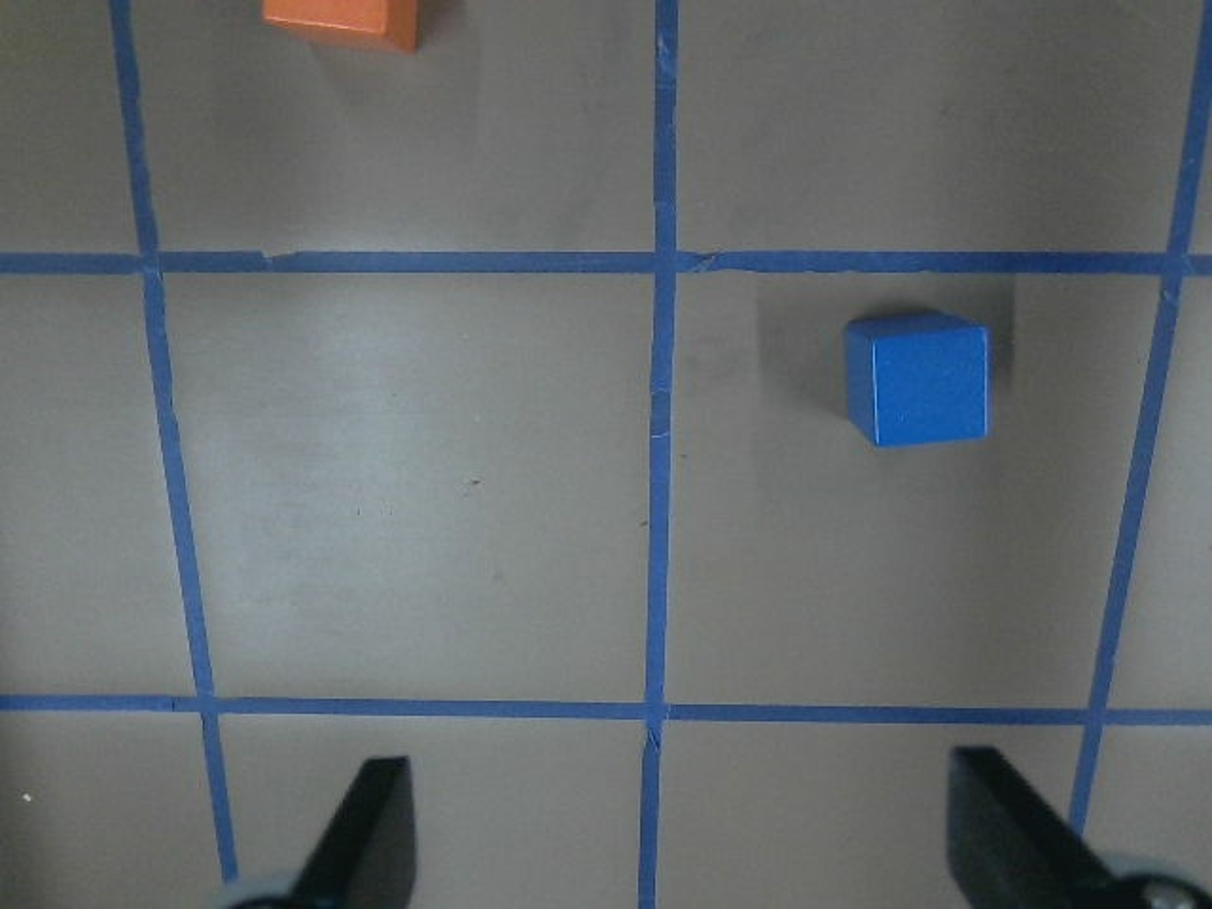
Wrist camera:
Do you know how wide the blue block at column 915, row 368 is? Round it. 6cm
